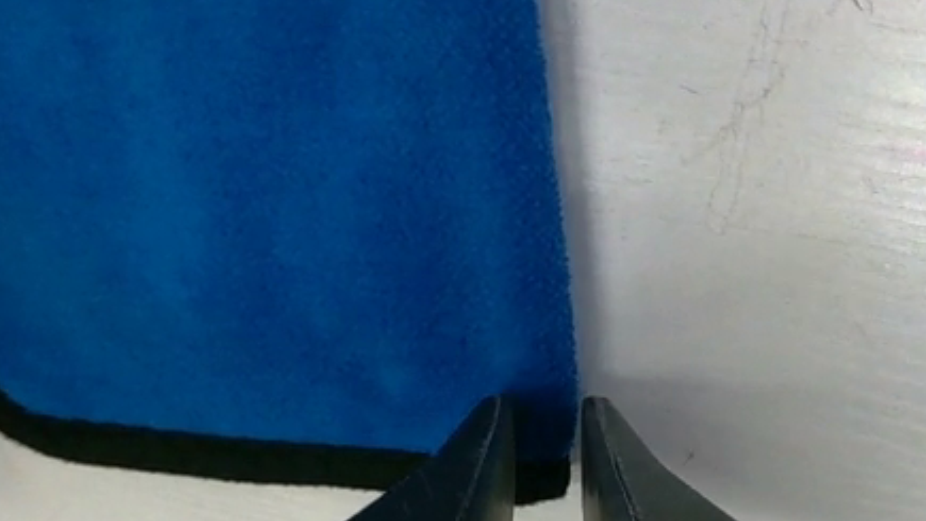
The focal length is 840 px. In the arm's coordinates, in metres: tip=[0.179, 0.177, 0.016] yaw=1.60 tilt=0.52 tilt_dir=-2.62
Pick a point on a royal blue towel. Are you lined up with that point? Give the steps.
Royal blue towel: at (203, 122)
Spot straight below the gripper: (551, 408)
Error right in the image ≈ -0.061 m
Error up in the image ≈ 0.050 m
Image right, in the arm's axes = (cos(yaw), sin(yaw)) = (cos(1.60), sin(1.60)) = (-0.029, 1.000)
Image up, in the arm's axes = (-sin(yaw), cos(yaw)) = (-1.000, -0.029)
Move = error right × image right + error up × image up = -0.061 × (-0.029, 1.000) + 0.050 × (-1.000, -0.029) = (-0.048, -0.062) m
New position = tip + move = (0.179, 0.177) + (-0.048, -0.062) = (0.131, 0.115) m
Distance to move = √((-0.048)² + (-0.062)²) = 0.078 m
Lined up (within 0.02 m)? 0.078 ≥ 0.02, so no
